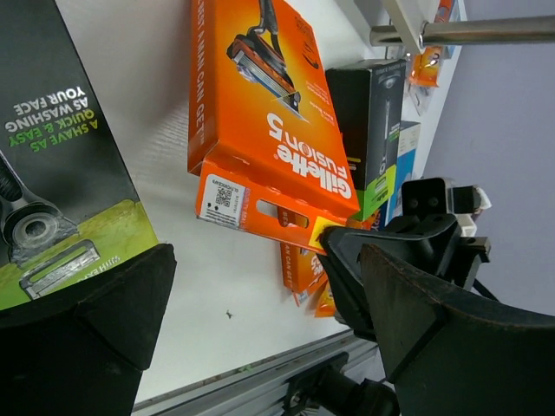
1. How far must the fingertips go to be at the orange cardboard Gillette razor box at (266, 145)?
46 mm.
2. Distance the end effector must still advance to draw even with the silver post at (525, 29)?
270 mm.
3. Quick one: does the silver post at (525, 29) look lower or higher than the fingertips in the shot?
Higher.
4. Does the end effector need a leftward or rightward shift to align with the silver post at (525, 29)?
Right.
